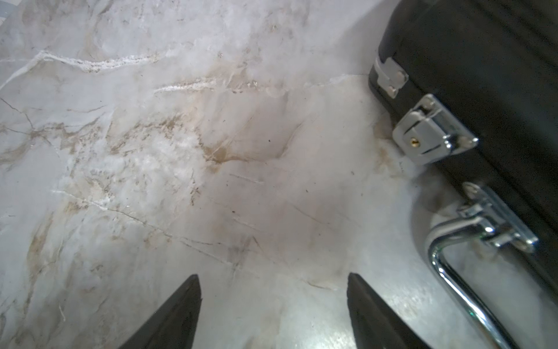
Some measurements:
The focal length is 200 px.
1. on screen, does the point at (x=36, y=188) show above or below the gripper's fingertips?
The point at (x=36, y=188) appears above the gripper's fingertips in the image.
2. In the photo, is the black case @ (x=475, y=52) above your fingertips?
Yes.
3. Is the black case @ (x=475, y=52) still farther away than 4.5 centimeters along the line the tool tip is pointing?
no
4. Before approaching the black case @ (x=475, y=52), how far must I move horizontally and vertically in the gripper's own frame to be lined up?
To line the gripper up with the black case @ (x=475, y=52) in its own frame, it should move 7.1 centimeters right and 9.3 centimeters up.
